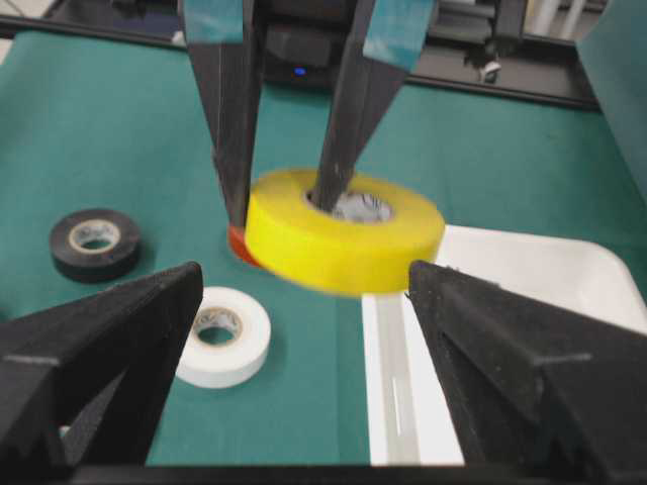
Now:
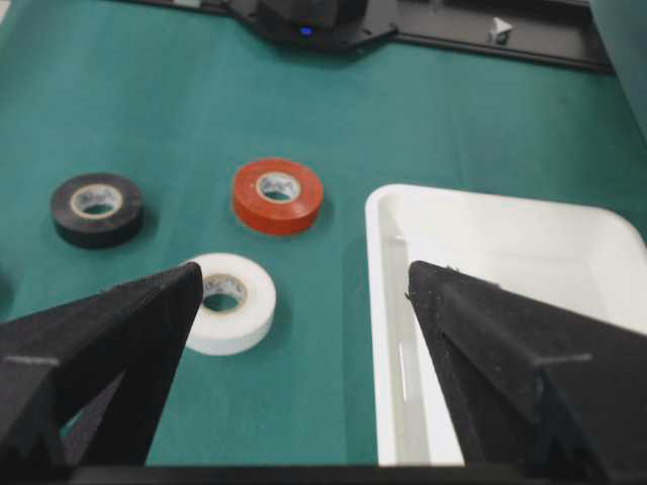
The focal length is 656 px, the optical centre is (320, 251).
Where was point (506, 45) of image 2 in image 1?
[495, 84]
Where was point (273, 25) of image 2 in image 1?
[268, 66]
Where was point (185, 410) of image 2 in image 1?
[180, 443]
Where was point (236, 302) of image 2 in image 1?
[231, 335]
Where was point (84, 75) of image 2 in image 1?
[83, 114]
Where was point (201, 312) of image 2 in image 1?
[196, 343]
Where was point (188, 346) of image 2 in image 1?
[184, 378]
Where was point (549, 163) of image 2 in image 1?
[538, 198]
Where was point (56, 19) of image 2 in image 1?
[56, 60]
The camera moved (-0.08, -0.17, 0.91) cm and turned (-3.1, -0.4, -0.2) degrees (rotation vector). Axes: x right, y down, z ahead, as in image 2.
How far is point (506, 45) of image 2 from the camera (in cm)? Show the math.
Match in image 1: (495, 84)
Lens distortion: small
Corrected for the turn = (495, 84) rotated by (3.1, 0.4, 0.2) degrees = (503, 46)
Shift in x = 503 - 506 = -3 px, too small to triangulate
Estimated depth ≈ 78.9 cm
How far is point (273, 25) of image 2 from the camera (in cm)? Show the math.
Match in image 1: (268, 66)
Lens distortion: small
Corrected for the turn = (268, 66) rotated by (3.1, 0.4, 0.2) degrees = (272, 27)
Shift in y = 27 - 25 = 2 px, too small to triangulate
Estimated depth ≈ 70.1 cm
